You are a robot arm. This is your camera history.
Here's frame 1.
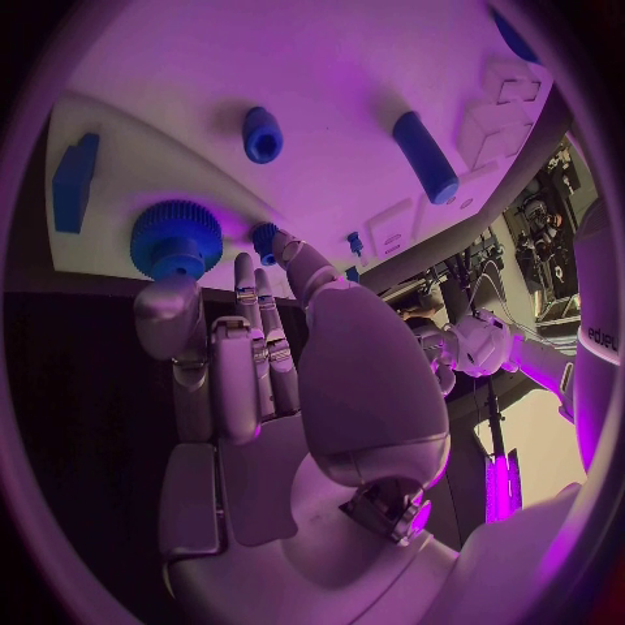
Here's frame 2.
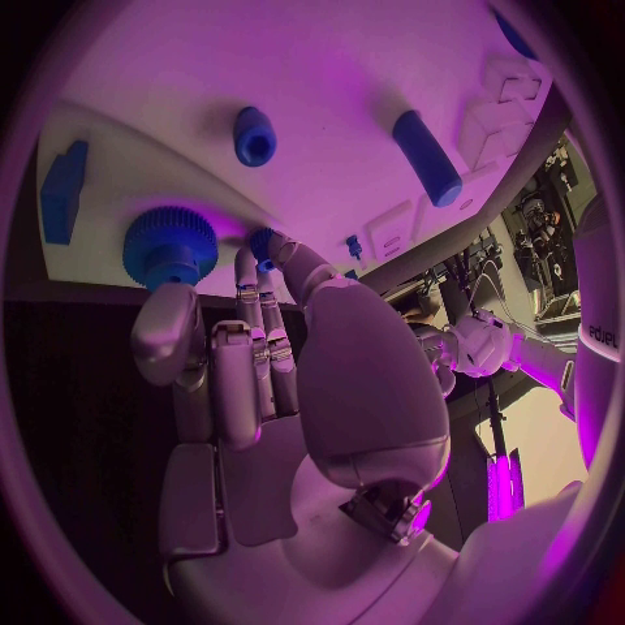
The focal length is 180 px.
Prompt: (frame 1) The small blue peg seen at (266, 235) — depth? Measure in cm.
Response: 11.8

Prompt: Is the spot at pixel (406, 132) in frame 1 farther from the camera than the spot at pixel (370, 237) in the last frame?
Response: no

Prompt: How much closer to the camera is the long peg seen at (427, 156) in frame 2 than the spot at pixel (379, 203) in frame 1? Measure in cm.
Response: 8.6

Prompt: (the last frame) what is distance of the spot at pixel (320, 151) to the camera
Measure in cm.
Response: 6.8

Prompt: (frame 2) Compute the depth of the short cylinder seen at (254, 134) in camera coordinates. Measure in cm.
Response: 4.0

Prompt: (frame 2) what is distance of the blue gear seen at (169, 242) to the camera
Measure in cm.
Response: 7.6

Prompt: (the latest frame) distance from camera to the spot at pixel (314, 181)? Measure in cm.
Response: 8.5

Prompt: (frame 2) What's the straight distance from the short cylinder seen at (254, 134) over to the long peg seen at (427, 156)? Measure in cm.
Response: 6.8

